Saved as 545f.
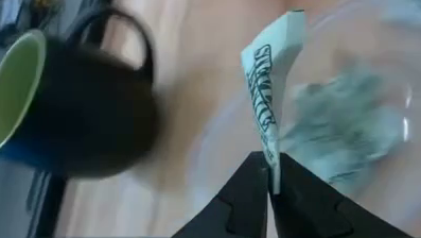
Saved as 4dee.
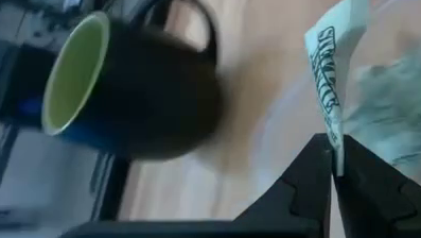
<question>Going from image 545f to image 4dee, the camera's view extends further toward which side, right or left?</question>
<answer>left</answer>
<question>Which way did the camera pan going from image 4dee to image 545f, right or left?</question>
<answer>right</answer>
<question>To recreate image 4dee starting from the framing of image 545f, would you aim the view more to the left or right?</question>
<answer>left</answer>
